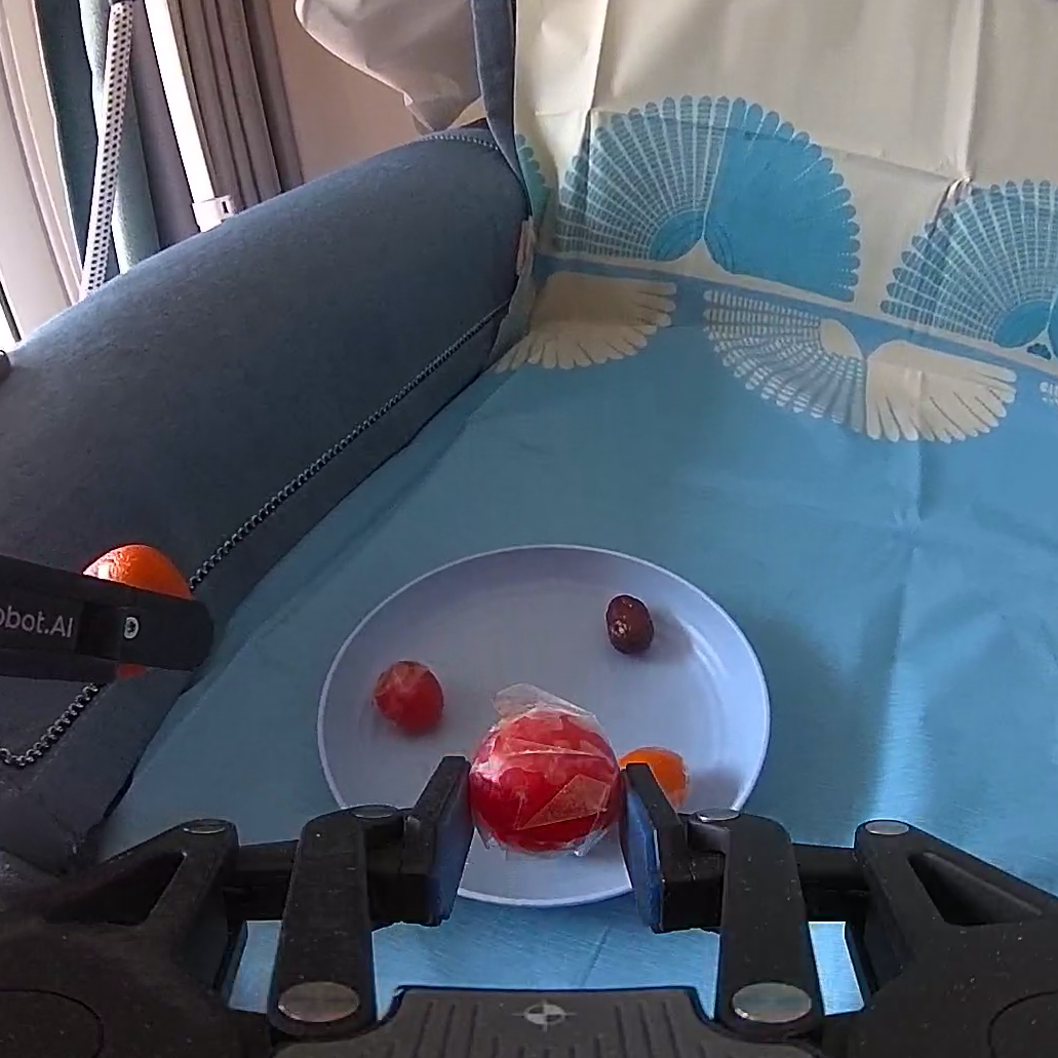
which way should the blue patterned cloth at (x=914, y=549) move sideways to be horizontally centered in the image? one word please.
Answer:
left
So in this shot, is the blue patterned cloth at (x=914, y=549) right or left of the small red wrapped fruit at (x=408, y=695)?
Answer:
right
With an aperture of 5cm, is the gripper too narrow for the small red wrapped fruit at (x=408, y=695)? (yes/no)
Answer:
no
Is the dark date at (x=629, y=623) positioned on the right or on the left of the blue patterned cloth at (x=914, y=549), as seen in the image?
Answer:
left
